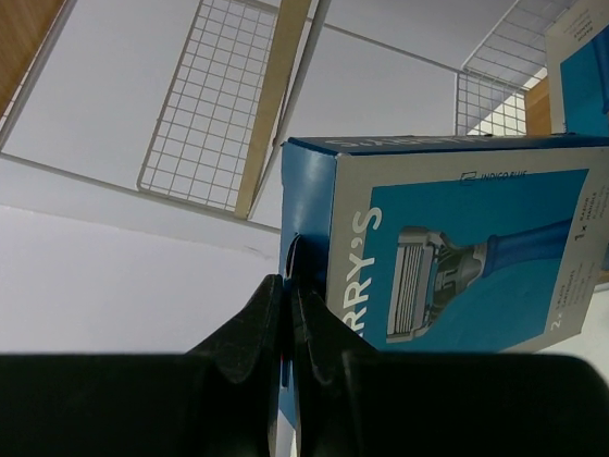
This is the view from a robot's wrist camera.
What's the camera depth reading for the surface at (223, 251)? Round it.
Around 107cm.

Quick one: the surface at (506, 344) or the surface at (295, 172), which is farther out from the camera?
The surface at (506, 344).

Find the distance between the surface at (114, 257) and the camera. Round it.
Around 99cm.

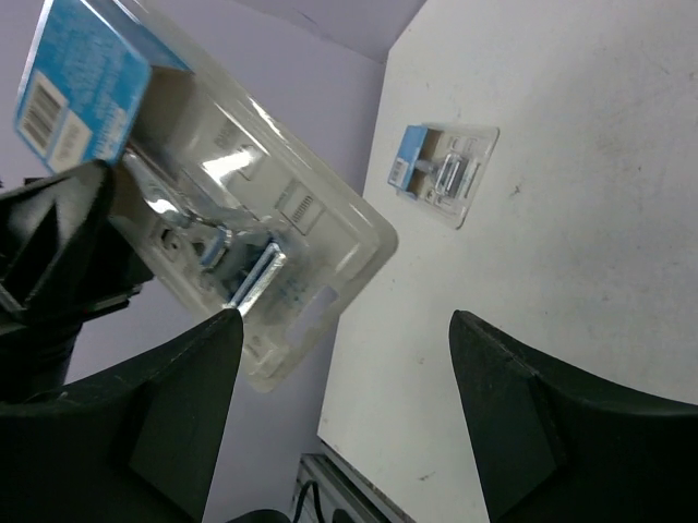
What's the camera depth reading for the surface at (527, 37)? Round it.
Around 39cm.

Quick one: the surface at (626, 246) or the surface at (264, 405), which is farther out from the camera?
The surface at (264, 405).

Find the distance between the surface at (346, 349) and the camera. Round it.
Around 64cm.

